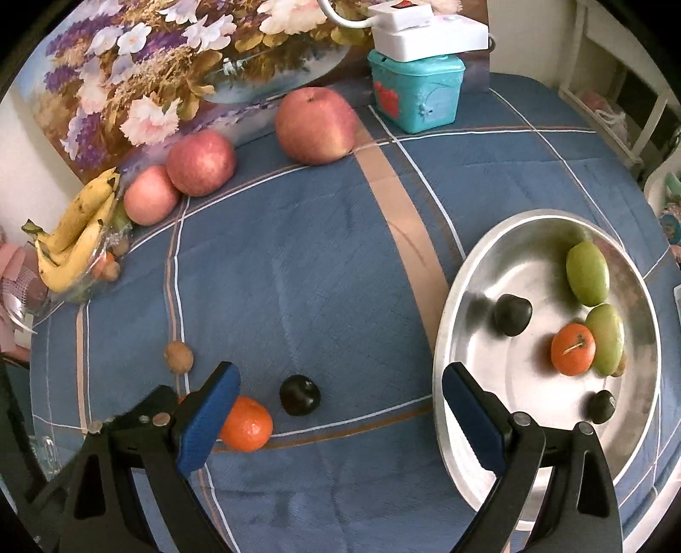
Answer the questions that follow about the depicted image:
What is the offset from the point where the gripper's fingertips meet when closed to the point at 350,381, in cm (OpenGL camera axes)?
(0.6, -2.1, -3.1)

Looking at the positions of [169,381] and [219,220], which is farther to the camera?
[219,220]

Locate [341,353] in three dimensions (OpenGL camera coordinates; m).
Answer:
(0.001, -0.040, -0.167)

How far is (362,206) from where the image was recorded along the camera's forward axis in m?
0.197

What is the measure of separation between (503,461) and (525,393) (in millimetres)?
115

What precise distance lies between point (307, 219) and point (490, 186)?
160 millimetres

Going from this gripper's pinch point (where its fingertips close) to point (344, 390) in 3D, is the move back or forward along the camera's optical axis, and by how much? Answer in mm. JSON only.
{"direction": "forward", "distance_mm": 30}

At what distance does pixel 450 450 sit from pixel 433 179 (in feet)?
0.652

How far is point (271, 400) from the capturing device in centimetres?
16.4

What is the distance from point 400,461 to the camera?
13.8 cm

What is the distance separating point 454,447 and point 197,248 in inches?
9.94

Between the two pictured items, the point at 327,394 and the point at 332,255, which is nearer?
the point at 327,394

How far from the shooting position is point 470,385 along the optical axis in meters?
0.085

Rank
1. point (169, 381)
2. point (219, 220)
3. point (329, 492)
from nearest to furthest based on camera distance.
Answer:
point (329, 492), point (169, 381), point (219, 220)

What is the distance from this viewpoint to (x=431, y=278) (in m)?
0.169

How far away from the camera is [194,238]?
0.223 metres

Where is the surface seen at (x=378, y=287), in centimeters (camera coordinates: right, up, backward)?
(2.6, 0.3, -17.5)

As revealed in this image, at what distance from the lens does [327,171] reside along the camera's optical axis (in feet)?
0.718

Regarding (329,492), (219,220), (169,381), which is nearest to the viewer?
(329,492)

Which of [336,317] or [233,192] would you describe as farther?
[233,192]

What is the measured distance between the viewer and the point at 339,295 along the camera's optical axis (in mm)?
178

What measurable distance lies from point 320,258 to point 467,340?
0.383ft

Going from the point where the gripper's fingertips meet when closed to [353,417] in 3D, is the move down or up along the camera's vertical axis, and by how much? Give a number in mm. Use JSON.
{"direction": "down", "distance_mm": 44}

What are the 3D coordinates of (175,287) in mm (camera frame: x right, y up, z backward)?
(-152, 4, -209)

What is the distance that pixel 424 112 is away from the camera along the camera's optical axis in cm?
20.1

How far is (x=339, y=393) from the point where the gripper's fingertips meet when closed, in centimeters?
4.1

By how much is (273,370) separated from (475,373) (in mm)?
135
